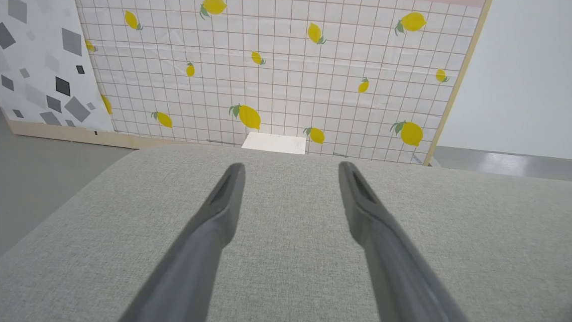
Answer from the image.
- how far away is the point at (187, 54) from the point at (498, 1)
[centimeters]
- Around 104 cm
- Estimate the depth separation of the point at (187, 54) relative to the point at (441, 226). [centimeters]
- Around 51 cm
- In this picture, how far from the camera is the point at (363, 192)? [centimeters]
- Around 9 cm
